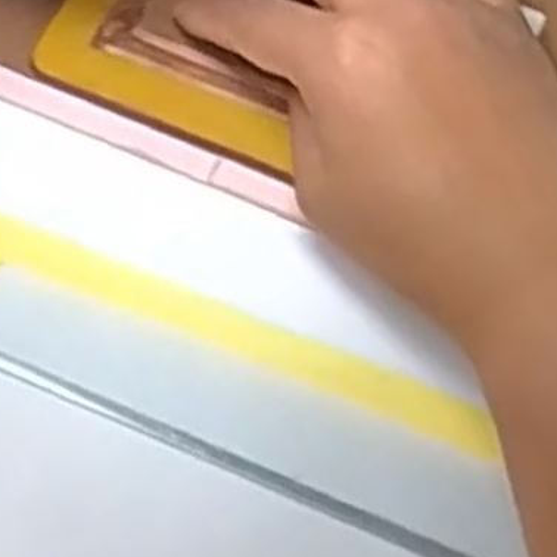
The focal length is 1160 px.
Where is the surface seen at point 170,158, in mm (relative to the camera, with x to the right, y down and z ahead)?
(-33, -37, 356)

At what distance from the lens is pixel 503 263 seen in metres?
0.284

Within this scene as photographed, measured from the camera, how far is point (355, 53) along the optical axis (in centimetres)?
30.2

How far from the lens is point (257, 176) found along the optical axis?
35.5cm

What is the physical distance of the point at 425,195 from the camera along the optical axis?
29.3 centimetres

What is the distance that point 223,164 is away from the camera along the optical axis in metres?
0.356

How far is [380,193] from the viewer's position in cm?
29.9

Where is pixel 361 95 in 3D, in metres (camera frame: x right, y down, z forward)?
(0.022, -0.048, 0.301)

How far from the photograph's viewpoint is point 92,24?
0.371 metres

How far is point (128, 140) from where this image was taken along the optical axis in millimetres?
360

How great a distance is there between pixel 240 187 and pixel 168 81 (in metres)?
0.044

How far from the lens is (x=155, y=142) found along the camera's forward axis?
35.9cm

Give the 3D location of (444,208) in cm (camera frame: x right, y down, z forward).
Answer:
(4.2, -1.8, 29.1)
